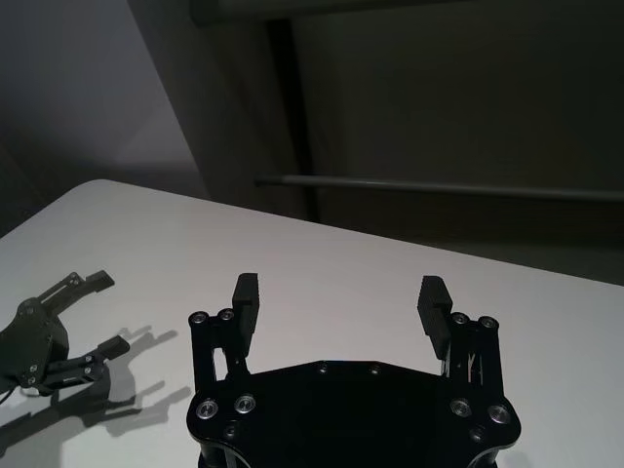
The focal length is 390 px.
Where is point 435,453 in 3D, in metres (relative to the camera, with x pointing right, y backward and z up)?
(0.030, -0.093, -0.053)

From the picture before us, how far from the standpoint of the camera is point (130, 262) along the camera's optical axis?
54.0 centimetres

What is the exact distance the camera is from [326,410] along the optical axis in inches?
4.08

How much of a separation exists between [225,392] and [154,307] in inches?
15.89

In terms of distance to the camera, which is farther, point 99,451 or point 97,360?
point 99,451

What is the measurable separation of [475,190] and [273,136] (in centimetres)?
47.8

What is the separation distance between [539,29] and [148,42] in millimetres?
650

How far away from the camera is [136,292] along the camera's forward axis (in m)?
0.49

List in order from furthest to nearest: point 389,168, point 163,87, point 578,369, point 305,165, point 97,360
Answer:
point 305,165 → point 389,168 → point 163,87 → point 578,369 → point 97,360

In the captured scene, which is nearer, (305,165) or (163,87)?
(163,87)

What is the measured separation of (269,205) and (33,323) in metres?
0.65

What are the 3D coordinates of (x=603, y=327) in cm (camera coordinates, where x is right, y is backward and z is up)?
(27.5, -36.2, -8.5)

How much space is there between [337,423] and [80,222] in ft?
2.18

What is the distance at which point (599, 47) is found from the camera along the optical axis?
662mm

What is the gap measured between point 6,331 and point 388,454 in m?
0.37

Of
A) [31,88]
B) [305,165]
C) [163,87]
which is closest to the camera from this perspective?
[163,87]

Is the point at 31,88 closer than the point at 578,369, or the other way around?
the point at 578,369

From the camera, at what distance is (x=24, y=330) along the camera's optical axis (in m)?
0.33

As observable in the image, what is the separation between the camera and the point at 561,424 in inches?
12.17

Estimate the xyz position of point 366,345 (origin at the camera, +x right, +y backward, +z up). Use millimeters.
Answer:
(53, -390, -109)

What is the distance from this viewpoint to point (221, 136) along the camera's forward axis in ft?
2.39

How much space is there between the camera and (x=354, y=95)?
86.5 cm

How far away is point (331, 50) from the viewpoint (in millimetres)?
814
